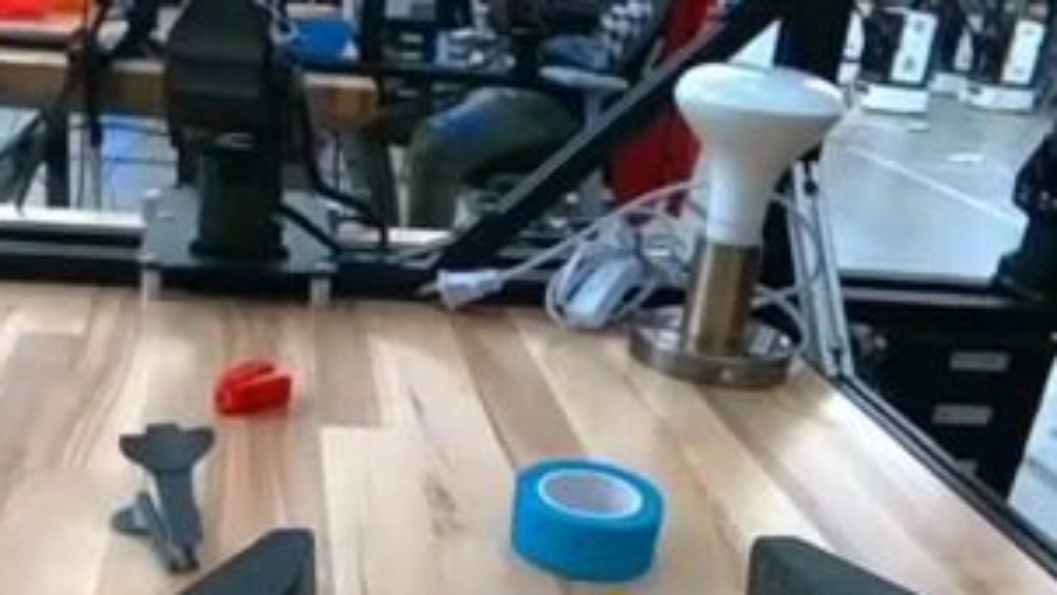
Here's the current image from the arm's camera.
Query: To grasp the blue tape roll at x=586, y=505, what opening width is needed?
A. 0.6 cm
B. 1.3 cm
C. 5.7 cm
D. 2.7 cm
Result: C.
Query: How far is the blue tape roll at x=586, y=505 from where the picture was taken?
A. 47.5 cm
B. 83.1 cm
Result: A.
